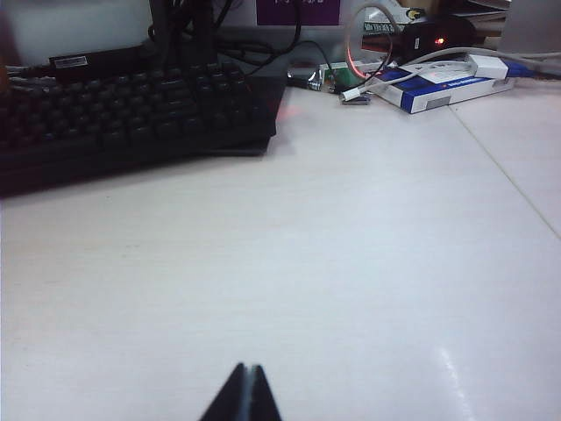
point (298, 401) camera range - 21 cm.
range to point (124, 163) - 37 cm.
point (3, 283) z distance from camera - 28 cm.
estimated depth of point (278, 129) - 47 cm.
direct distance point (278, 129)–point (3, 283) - 30 cm.
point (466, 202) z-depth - 35 cm.
